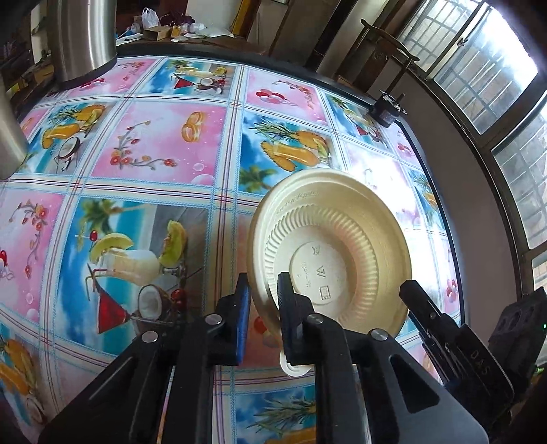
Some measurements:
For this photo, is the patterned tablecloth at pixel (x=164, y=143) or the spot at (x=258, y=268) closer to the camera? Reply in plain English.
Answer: Between the patterned tablecloth at pixel (x=164, y=143) and the spot at (x=258, y=268), the lens is nearest to the spot at (x=258, y=268).
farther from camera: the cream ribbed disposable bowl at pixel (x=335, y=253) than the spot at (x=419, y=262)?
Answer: no
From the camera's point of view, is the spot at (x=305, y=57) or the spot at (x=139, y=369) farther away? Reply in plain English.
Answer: Looking at the spot at (x=139, y=369) and the spot at (x=305, y=57), the one further back is the spot at (x=305, y=57).
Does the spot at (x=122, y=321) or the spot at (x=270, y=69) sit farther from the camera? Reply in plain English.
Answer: Of the two, the spot at (x=122, y=321) and the spot at (x=270, y=69), the farther is the spot at (x=270, y=69).
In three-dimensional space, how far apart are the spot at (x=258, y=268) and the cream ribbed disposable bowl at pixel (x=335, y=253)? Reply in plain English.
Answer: The Euclidean distance from the spot at (x=258, y=268) to the cream ribbed disposable bowl at pixel (x=335, y=253) measures 3.9 inches.
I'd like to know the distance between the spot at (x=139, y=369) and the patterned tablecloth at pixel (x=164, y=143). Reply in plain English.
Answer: The segment joining the spot at (x=139, y=369) and the patterned tablecloth at pixel (x=164, y=143) has a length of 7.7 inches.
